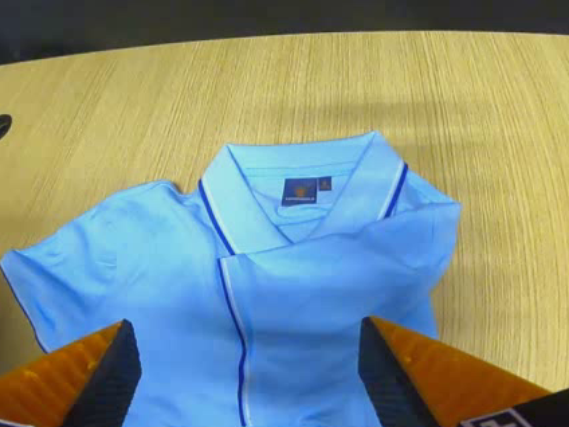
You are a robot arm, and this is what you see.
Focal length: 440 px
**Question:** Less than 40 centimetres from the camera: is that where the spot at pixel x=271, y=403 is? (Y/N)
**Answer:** Y.

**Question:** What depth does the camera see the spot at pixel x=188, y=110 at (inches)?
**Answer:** 17.0 inches.

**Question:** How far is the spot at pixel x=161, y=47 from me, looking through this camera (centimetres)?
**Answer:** 49.4 centimetres.

